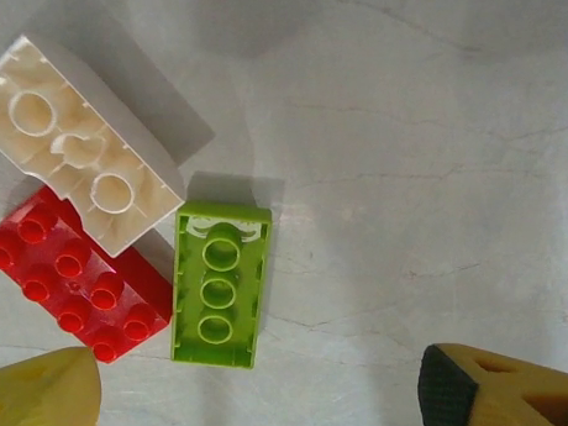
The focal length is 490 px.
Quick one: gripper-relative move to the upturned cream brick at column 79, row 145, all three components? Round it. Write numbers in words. Left two inches, then up one inch, then forward three inches.
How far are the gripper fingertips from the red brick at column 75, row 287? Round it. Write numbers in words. Four inches.
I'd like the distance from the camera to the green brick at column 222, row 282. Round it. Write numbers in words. Seven inches.
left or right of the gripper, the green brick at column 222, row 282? Left.
